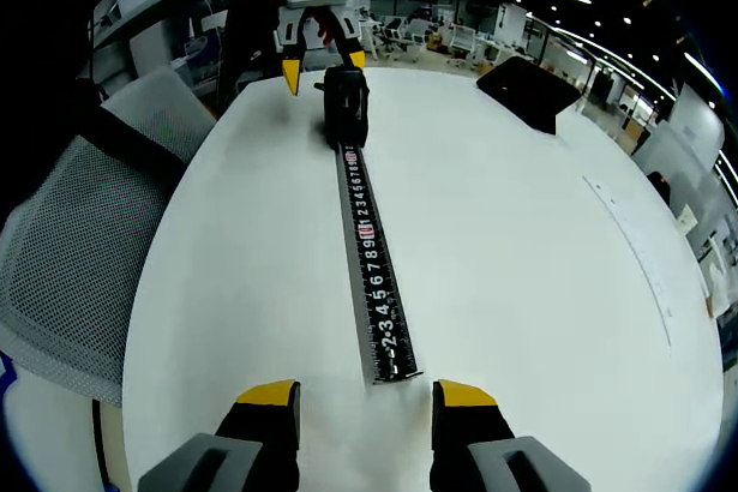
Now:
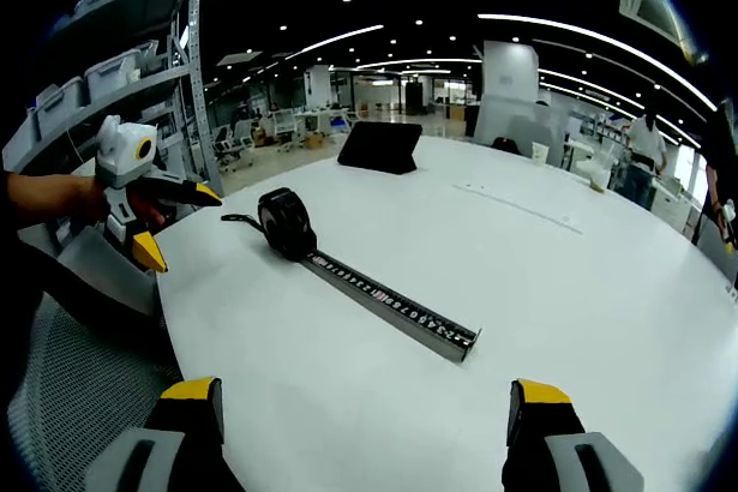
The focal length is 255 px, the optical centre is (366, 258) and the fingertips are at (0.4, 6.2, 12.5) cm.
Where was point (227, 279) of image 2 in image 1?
[273, 138]
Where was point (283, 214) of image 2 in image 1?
[341, 89]
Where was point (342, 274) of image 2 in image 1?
[356, 182]
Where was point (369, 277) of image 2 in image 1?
[375, 203]
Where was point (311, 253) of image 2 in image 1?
[351, 147]
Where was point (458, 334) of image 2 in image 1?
[397, 351]
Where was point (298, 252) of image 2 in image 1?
[339, 139]
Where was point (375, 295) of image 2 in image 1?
[360, 227]
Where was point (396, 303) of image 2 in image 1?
[373, 251]
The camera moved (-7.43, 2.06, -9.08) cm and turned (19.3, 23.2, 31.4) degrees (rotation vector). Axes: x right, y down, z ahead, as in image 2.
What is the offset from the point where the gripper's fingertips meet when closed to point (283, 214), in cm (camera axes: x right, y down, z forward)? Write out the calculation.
In image 1: (341, 89)
Lens distortion: too large to triangulate
Depth by eye ≈ 29.9 cm
Right of the camera ≈ -10.2 cm
Down from the camera ≈ -5.4 cm
Offset = (right, down, depth) − fingertips = (-10.2, -5.4, 29.9) − (0.4, 6.2, 12.5) = (-10.6, -11.6, 17.4) cm
Would closing now pinch that exact spot? no
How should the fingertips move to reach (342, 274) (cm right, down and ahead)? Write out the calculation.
In image 1: (356, 182)
Lens distortion: small
Corrected for the turn = (356, 182) rotated by (-19.3, -23.2, -31.4) degrees = (232, 311)
Parallax in x = 232 − 342 = -110 px
Pixels from centre = 232 − 366 = -134 px
Depth = (focal length × move right − pixels from centre × move ahead) ÷ parallax = (255 × (-7.43) − (-134) × (-9.08)) ÷ (-110) = (-1894.65 − 1216.72) ÷ (-110) = -3111.37 ÷ (-110) = 28.3 cm
Right of the camera = (x − centre x) × depth ÷ focal length = (342 − 366) × 28.3 ÷ 255 = -2.7 cm
Down from the camera = (y − centre y) × depth ÷ focal length = (274 − 258) × 28.3 ÷ 255 = 1.8 cm
Offset = (right, down, depth) − fingertips = (-2.7, 1.8, 28.3) − (0.4, 6.2, 12.5) = (-3.1, -4.4, 15.8) cm
Would closing now pinch that exact spot? no
